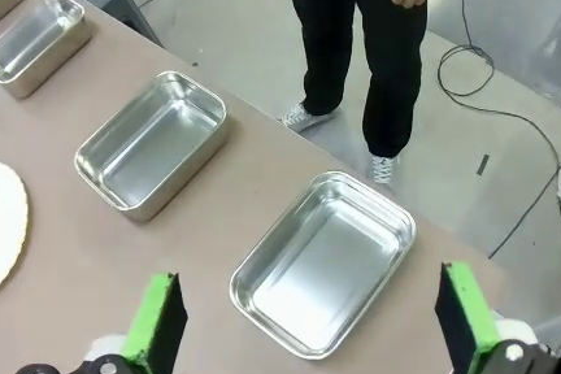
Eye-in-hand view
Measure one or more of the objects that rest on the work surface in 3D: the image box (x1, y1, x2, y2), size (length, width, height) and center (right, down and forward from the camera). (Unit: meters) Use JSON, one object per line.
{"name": "silver metal tray", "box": [230, 171, 416, 360], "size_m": [0.186, 0.128, 0.043], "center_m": [0.046, 0.084, 0.498]}
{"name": "silver metal tray", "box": [74, 71, 227, 221], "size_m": [0.190, 0.143, 0.053], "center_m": [-0.156, -0.052, 0.582]}

